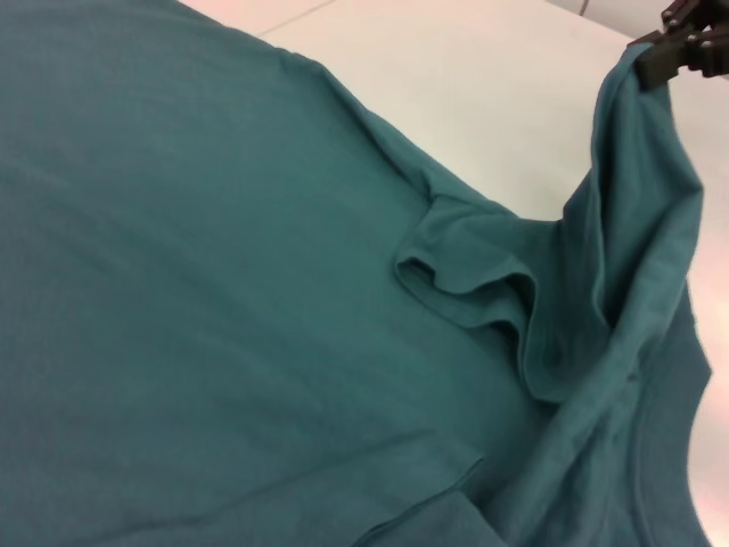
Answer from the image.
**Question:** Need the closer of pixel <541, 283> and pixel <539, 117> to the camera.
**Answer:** The nearer one is pixel <541, 283>.

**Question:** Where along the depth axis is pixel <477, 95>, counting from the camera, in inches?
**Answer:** I'd say 23.4 inches.

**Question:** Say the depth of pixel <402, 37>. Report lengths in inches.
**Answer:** Maybe 25.4 inches.

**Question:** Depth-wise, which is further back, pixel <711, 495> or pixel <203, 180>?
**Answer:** It's pixel <203, 180>.

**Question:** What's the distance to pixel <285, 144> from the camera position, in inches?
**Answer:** Estimated at 19.4 inches.

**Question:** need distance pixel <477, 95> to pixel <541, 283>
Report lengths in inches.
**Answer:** About 9.2 inches apart.

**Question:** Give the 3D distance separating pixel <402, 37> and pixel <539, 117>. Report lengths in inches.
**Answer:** About 6.1 inches, straight-line.

